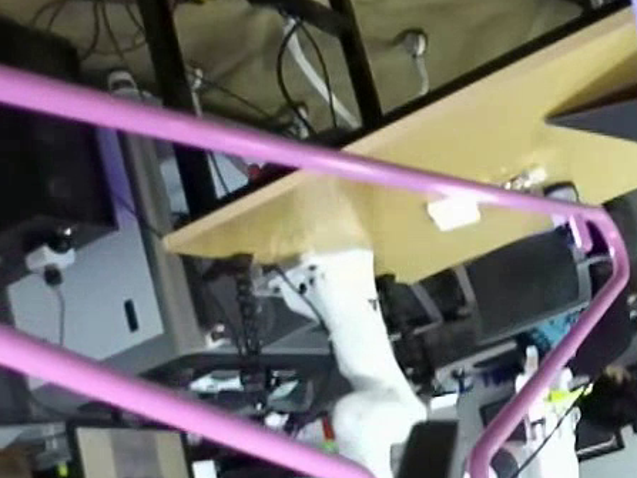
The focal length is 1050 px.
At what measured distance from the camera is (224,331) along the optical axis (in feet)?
9.146

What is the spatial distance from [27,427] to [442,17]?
1.637m

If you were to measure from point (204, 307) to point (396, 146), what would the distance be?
1.200m

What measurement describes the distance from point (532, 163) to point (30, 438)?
1.925m

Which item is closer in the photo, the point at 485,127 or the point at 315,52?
the point at 485,127

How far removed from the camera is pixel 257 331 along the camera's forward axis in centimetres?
203.3

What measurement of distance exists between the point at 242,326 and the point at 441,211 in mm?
440

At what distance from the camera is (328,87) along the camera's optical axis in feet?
9.308

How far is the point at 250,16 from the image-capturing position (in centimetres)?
280.6

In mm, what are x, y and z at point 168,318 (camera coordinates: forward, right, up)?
(2725, -358, -203)

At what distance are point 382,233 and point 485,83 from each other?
25.06 inches

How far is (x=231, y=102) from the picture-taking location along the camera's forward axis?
3179 mm

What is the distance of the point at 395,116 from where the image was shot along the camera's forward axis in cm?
168.8

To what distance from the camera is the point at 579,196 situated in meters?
2.225

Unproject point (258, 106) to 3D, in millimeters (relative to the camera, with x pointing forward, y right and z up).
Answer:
(3247, -161, 384)

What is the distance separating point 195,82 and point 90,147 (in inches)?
17.98

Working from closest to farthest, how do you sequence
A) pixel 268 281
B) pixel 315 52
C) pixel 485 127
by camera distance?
pixel 485 127 → pixel 268 281 → pixel 315 52

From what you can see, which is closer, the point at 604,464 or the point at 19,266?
the point at 19,266

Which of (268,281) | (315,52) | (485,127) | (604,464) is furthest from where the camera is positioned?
(604,464)

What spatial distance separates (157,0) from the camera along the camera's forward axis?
83.03 inches

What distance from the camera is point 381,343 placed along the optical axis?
6.916ft

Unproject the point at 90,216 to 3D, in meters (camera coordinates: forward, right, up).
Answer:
(2.638, -0.514, 0.045)
